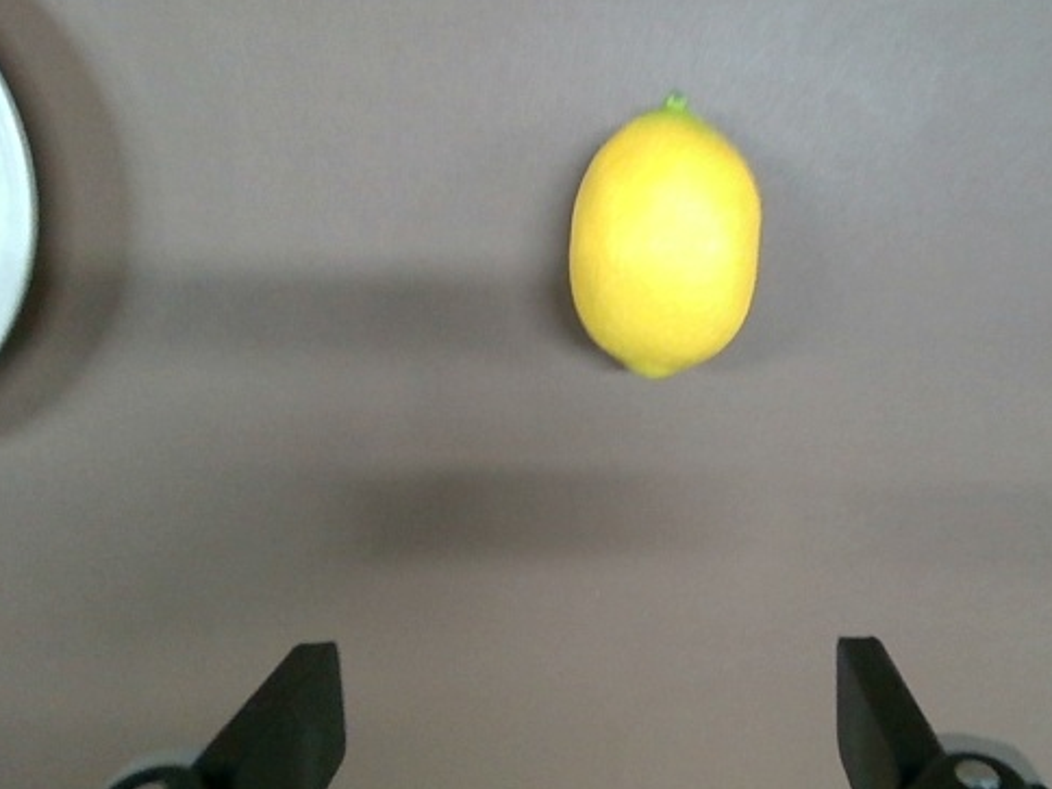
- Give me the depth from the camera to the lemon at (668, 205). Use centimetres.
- 25.2 centimetres, roughly.
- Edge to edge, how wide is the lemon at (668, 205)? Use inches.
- About 2.3 inches, judging by the image.
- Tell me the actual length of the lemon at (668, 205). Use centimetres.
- It's 8.8 centimetres long.
